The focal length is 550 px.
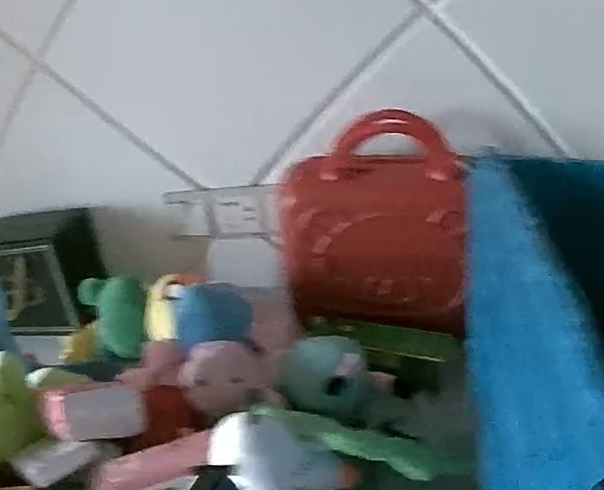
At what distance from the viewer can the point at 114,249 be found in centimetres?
93.3

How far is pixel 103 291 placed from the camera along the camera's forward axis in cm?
74.3

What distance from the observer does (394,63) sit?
0.739 meters

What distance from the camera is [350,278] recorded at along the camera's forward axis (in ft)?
2.296

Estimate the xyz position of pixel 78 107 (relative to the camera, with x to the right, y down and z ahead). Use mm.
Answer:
(-374, -233, 841)

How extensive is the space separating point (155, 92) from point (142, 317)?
340 millimetres

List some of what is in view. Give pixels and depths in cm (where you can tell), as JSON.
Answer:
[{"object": "blue bin", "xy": [526, 411]}, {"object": "dark tin", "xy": [29, 268]}, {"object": "red toy case", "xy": [378, 241], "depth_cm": 67.6}]

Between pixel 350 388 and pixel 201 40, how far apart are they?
1.750 ft

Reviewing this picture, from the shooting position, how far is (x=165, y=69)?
0.791 metres

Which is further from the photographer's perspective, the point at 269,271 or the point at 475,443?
the point at 269,271

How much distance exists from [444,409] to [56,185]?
2.432ft

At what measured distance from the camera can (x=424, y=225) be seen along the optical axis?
2.149 feet

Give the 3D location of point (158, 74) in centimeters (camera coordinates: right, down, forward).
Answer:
(-22.4, -26.2, 79.7)

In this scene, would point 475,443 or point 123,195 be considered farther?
point 123,195

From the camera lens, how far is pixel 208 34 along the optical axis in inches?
29.90

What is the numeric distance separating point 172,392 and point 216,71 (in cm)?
46.8

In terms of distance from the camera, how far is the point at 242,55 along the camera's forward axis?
76.6cm
